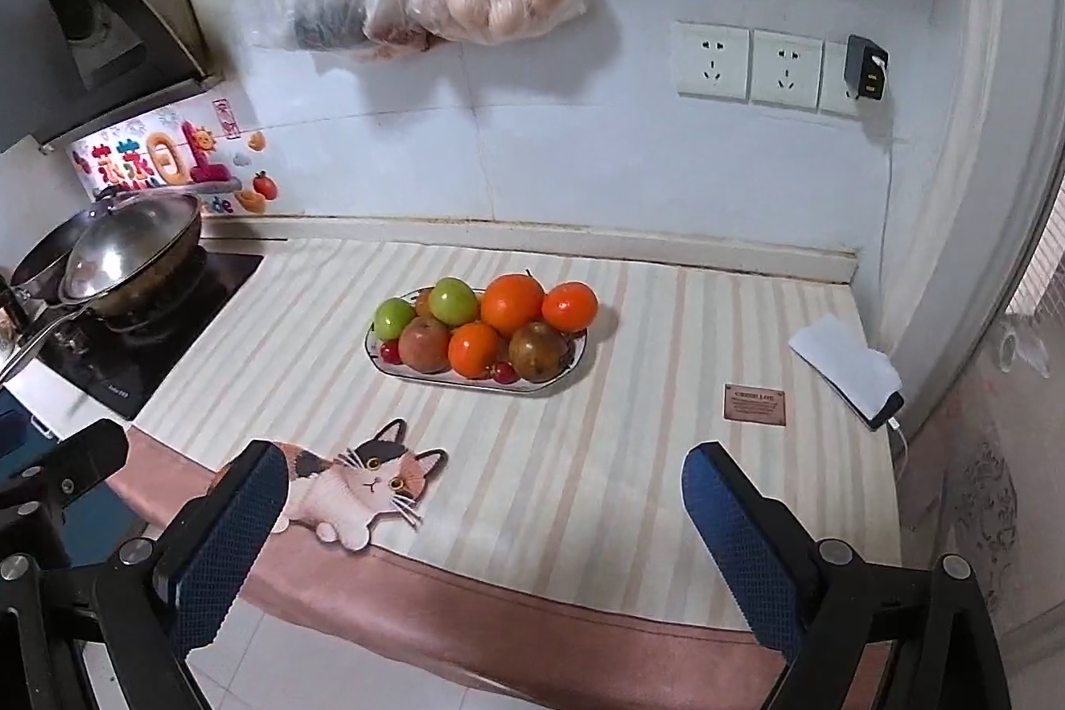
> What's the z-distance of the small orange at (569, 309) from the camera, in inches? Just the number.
21.2
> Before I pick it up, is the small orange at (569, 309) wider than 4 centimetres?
Yes
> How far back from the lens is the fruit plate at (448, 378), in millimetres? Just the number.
569
